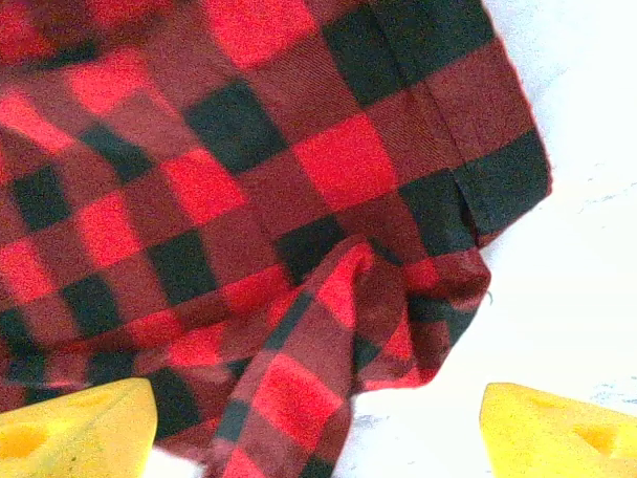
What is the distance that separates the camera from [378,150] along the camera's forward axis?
0.641 ft

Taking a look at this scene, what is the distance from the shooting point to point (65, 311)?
0.282 meters

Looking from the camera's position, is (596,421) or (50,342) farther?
(50,342)

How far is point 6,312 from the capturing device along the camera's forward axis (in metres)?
0.296

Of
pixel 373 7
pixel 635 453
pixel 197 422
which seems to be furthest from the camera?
pixel 197 422

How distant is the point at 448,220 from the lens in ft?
0.625

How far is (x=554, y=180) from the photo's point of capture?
19.2cm

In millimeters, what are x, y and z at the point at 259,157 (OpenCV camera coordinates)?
(-31, -42, 215)

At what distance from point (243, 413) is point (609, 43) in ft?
0.721

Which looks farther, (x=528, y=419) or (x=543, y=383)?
(x=543, y=383)

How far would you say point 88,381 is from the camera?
0.851 ft

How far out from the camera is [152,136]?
0.221 meters

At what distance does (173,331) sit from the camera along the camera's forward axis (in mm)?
262

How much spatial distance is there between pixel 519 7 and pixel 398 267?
12.9 cm

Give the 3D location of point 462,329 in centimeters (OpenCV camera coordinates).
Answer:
(7.1, 4.4, 20.2)

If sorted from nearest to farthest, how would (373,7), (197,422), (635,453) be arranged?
1. (635,453)
2. (373,7)
3. (197,422)

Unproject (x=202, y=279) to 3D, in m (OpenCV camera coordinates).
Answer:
(-0.070, 0.024, 0.249)

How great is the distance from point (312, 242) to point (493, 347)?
0.109 m

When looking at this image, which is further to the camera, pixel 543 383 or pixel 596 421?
pixel 543 383

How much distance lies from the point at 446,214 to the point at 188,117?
13.4 cm

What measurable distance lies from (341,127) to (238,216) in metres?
0.078

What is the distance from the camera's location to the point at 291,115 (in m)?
0.202

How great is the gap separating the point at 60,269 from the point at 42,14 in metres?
0.159
